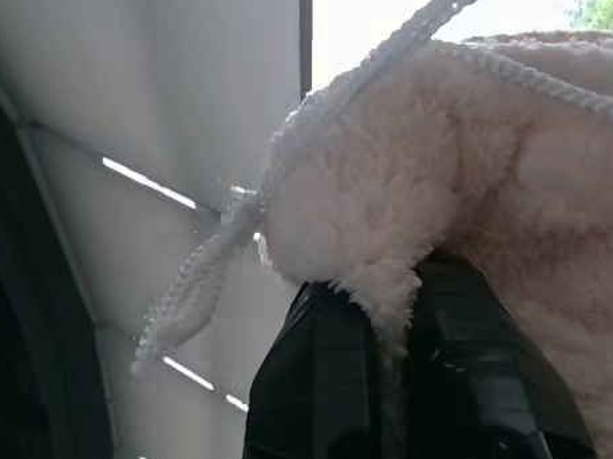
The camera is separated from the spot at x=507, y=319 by 6.5 cm.
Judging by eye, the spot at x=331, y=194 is 7.6 cm from the camera.
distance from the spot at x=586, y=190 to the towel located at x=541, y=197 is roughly 0.7 cm
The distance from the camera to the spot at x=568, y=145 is 8.0 cm.
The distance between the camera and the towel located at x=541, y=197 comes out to 8.1 cm.
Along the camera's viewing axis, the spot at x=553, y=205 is 8.1 cm out.
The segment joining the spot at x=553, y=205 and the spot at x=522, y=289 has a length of 1.5 cm.
